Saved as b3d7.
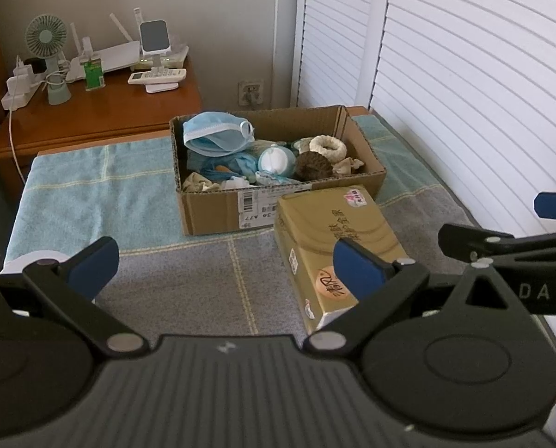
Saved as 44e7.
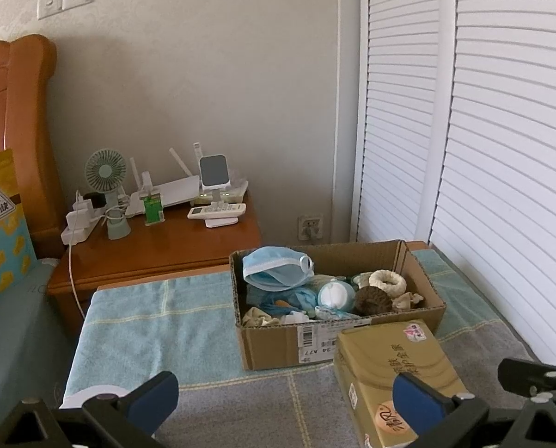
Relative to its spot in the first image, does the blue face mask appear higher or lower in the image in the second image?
Lower.
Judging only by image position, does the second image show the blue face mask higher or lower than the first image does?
Lower.
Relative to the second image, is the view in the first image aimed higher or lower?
Lower.
